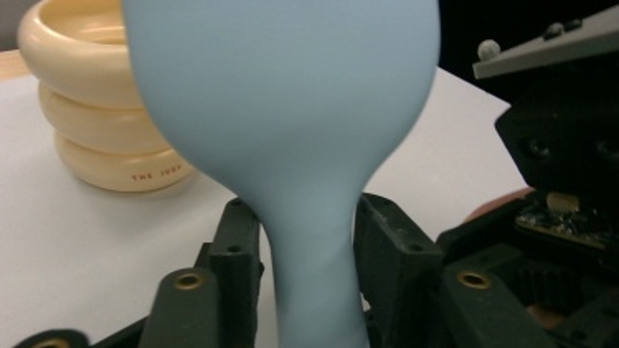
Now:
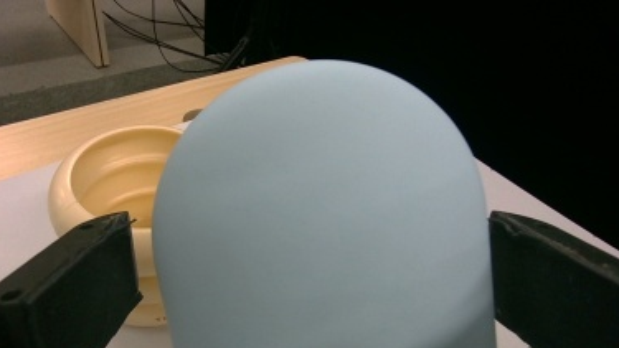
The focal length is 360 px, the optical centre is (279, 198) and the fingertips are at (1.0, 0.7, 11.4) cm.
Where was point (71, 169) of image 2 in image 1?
[40, 6]
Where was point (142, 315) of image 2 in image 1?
[117, 173]
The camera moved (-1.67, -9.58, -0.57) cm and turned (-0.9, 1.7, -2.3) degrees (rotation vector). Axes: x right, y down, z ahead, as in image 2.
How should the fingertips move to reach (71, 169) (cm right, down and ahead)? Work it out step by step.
In image 1: (40, 6)
Lens distortion: small
With the camera's turn undone = (40, 6) rotated by (0.9, -1.7, 2.3) degrees = (30, -15)
Shift in y = -15 - 169 = -184 px
Pixels from centre = -15 - 198 = -213 px
Depth = (focal length × move down - pixels from centre × move ahead) / shift = (360 × (-9.58) - (-213) × (-0.57)) / (-184) = (-3448.8 - 121.41) / (-184) = -3570.21 / (-184) = 19.4 cm
Right of the camera = (x - centre x) × depth / focal length = (71 - 279) × 19.4 / 360 = -11.2 cm
Down from the camera = (y - centre y) × depth / focal length = (169 - 198) × 19.4 / 360 = -1.6 cm
From the fingertips = (right, down, depth) - fingertips = (-11.2, -1.6, 19.4) - (1.0, 0.7, 11.4) = (-12.2, -2.3, 8.0) cm
Between the fingers? no
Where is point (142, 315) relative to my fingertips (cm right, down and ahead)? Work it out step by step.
In image 1: (117, 173)
Lens distortion: small
With the camera's turn undone = (117, 173) rotated by (0.9, -1.7, 2.3) degrees = (105, 160)
Shift in y = 160 - 315 = -155 px
Pixels from centre = 160 - 198 = -38 px
Depth = (focal length × move down - pixels from centre × move ahead) / shift = (360 × (-9.58) - (-38) × (-0.57)) / (-155) = (-3448.8 - 21.66) / (-155) = -3470.46 / (-155) = 22.4 cm
Right of the camera = (x - centre x) × depth / focal length = (142 - 279) × 22.4 / 360 = -8.5 cm
Down from the camera = (y - centre y) × depth / focal length = (315 - 198) × 22.4 / 360 = 7.3 cm
From the fingertips = (right, down, depth) - fingertips = (-8.5, 7.3, 22.4) - (1.0, 0.7, 11.4) = (-9.5, 6.6, 11.0) cm
Between the fingers? no
